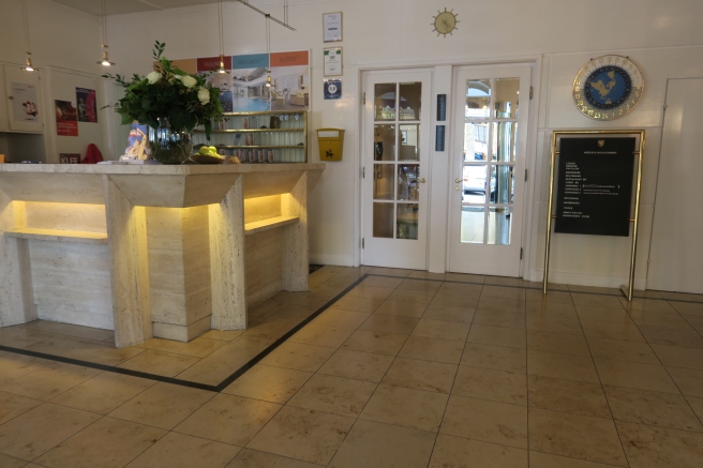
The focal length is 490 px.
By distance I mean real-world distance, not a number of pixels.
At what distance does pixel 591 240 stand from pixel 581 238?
3.8 inches

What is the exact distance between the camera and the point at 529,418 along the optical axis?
2467mm

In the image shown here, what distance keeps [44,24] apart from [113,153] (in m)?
1.66

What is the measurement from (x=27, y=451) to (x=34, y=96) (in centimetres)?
476

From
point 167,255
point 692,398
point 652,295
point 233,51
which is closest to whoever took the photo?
point 692,398

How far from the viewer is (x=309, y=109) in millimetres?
5730

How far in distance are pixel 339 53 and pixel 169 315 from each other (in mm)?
3540

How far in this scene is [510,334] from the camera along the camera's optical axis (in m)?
3.65

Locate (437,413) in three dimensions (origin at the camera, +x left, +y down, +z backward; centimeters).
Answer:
(-45, 93, -251)

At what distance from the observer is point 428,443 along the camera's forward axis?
2.25 meters

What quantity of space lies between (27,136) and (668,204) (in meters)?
7.04

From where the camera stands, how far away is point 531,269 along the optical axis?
520 centimetres

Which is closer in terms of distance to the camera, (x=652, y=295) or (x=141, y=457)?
(x=141, y=457)

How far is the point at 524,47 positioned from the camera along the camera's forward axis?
4.91 m

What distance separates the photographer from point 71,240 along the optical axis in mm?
3375

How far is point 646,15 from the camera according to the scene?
456 cm

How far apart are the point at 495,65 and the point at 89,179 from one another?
400 cm

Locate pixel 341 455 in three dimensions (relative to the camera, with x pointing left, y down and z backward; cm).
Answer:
(5, 99, -216)

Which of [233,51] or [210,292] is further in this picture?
[233,51]

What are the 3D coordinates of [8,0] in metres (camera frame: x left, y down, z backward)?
(3.71, -2.53, -5.25)

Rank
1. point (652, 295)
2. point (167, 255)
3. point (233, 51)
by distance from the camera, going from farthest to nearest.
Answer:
1. point (233, 51)
2. point (652, 295)
3. point (167, 255)

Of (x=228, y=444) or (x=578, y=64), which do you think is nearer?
(x=228, y=444)

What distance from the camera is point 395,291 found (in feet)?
15.7
